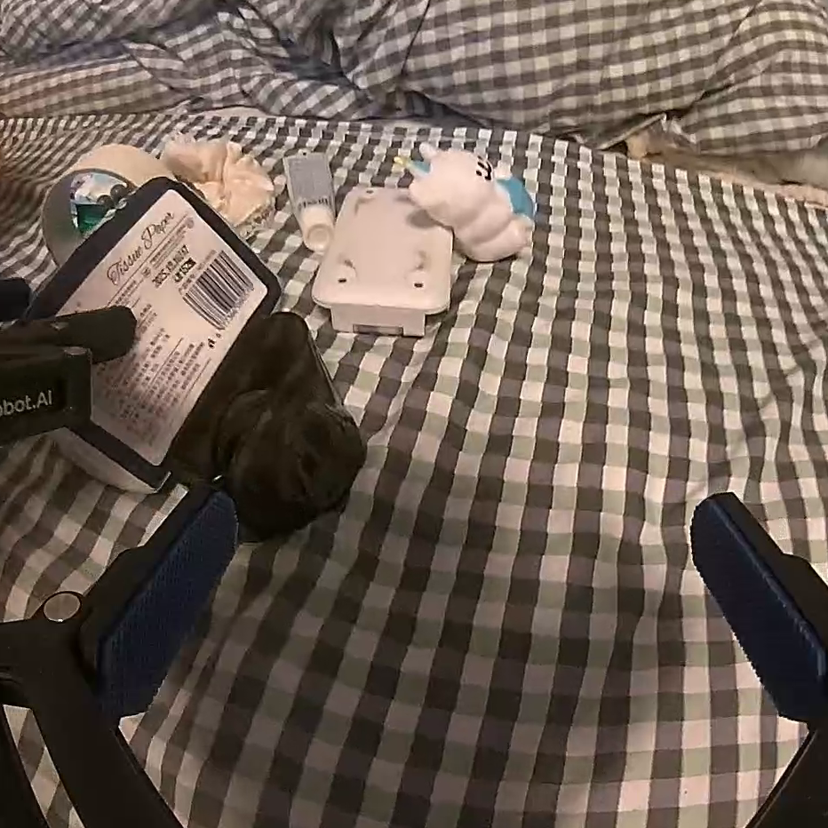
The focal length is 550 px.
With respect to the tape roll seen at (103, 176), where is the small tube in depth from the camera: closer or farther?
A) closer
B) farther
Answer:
B
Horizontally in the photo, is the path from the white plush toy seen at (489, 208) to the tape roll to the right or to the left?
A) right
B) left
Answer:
B
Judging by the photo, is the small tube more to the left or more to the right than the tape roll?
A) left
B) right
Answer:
B
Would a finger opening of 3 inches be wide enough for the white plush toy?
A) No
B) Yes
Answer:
B
